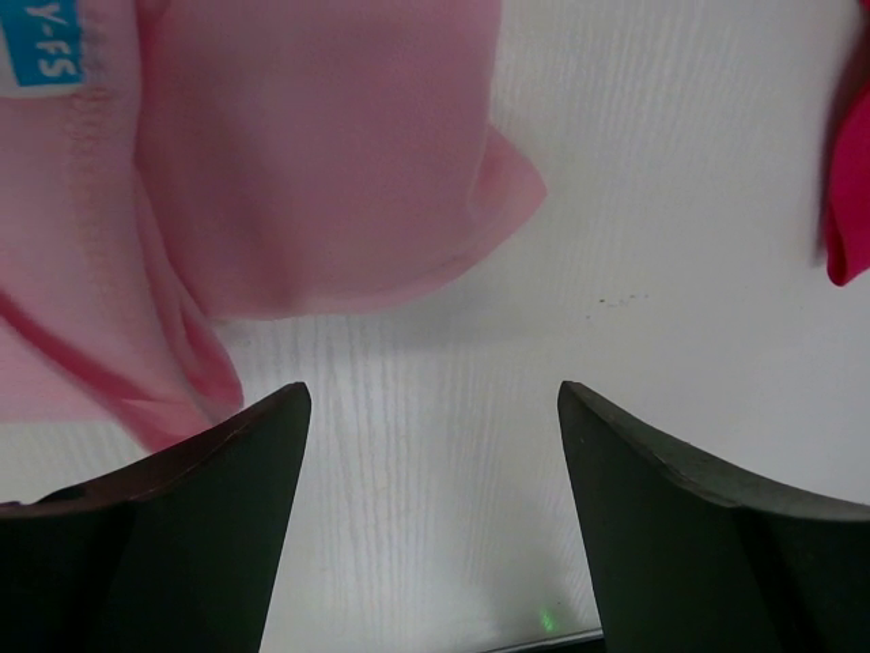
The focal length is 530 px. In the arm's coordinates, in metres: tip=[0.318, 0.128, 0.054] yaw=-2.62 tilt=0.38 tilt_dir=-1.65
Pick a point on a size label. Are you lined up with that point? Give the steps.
Size label: pixel (41, 33)
Where the gripper would land: (406, 320)
Error right in the image ≈ -0.070 m
Error up in the image ≈ 0.090 m
Image right, in the arm's axes = (cos(yaw), sin(yaw)) = (cos(-2.62), sin(-2.62)) = (-0.867, -0.498)
Image up, in the arm's axes = (-sin(yaw), cos(yaw)) = (0.498, -0.867)
Move = error right × image right + error up × image up = -0.070 × (-0.867, -0.498) + 0.090 × (0.498, -0.867) = (0.106, -0.043) m
Target = tip + move = (0.318, 0.128) + (0.106, -0.043) = (0.424, 0.085) m
Distance to move = √(0.106² + (-0.043)²) = 0.114 m
Lined up (within 0.02 m)? 0.114 ≥ 0.02, so no
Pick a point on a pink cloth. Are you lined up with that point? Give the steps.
Pink cloth: pixel (267, 159)
Where the gripper would land: (406, 320)
Error right in the image ≈ -0.035 m
Error up in the image ≈ 0.061 m
Image right, in the arm's axes = (cos(yaw), sin(yaw)) = (cos(-2.62), sin(-2.62)) = (-0.867, -0.498)
Image up, in the arm's axes = (-sin(yaw), cos(yaw)) = (0.498, -0.867)
Move = error right × image right + error up × image up = -0.035 × (-0.867, -0.498) + 0.061 × (0.498, -0.867) = (0.061, -0.035) m
Target = tip + move = (0.318, 0.128) + (0.061, -0.035) = (0.379, 0.093) m
Distance to move = √(0.061² + (-0.035)²) = 0.070 m
Lined up (within 0.02 m)? 0.070 ≥ 0.02, so no
